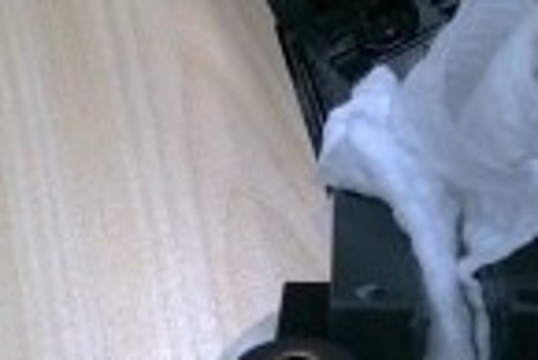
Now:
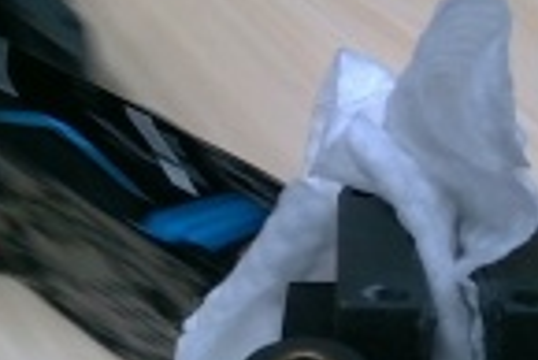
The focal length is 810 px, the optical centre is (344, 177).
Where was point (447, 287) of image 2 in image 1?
moved
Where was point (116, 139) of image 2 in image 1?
moved
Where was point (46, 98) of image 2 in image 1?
moved
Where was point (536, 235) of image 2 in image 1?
on the gripper
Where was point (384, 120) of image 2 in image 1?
moved
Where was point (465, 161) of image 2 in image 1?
moved
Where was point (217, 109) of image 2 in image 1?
out of view
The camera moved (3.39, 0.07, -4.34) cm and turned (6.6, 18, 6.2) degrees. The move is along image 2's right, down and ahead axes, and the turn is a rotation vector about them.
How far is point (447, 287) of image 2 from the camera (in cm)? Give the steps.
Match in image 1: it moved, so can't triangulate
Estimated depth ≈ 8.8 cm
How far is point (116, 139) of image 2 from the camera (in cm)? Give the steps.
Match in image 1: it moved, so can't triangulate
Estimated depth ≈ 14.6 cm
